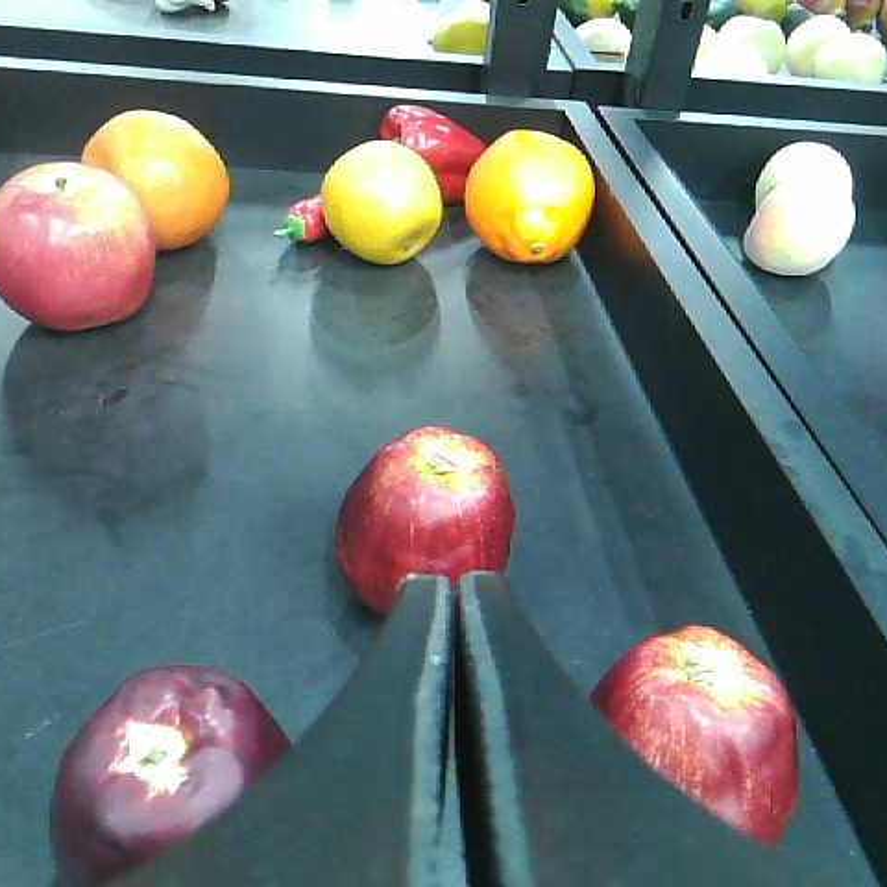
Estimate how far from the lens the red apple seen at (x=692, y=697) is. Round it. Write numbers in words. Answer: twenty-nine centimetres
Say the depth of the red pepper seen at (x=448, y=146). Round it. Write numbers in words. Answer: seventy-two centimetres
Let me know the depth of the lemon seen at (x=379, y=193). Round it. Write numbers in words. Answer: sixty-two centimetres
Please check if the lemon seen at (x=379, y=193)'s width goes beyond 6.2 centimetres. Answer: yep
